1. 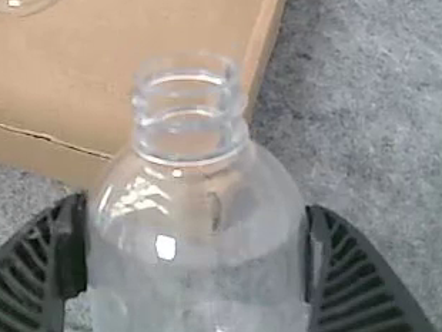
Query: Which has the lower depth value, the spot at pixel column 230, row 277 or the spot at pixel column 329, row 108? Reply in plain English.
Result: The spot at pixel column 230, row 277 is nearer the lens.
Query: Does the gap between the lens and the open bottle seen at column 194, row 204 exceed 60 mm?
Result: yep
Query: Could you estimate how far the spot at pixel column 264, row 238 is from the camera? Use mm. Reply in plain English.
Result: It's 132 mm away.
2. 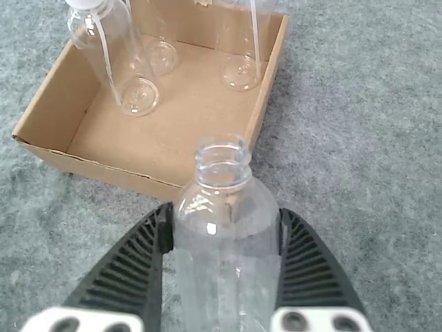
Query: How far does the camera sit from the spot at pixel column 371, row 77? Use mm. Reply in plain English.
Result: 286 mm or so.
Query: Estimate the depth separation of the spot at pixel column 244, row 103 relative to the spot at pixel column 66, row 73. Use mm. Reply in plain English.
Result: It's 37 mm deeper.
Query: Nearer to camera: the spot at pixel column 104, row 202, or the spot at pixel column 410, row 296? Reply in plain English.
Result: Going with the spot at pixel column 410, row 296.
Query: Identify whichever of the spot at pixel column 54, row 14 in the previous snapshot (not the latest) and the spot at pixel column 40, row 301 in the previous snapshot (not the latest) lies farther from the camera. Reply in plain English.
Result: The spot at pixel column 54, row 14 in the previous snapshot (not the latest) is deeper.
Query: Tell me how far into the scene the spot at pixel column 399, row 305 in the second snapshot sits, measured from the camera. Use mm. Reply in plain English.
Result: That's 204 mm.
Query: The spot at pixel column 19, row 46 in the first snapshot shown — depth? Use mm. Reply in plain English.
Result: It's about 259 mm away.
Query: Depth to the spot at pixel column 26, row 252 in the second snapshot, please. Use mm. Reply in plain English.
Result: Estimated at 224 mm.
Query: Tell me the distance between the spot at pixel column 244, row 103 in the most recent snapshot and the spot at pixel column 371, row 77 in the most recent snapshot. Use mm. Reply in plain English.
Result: Best guess: 120 mm.
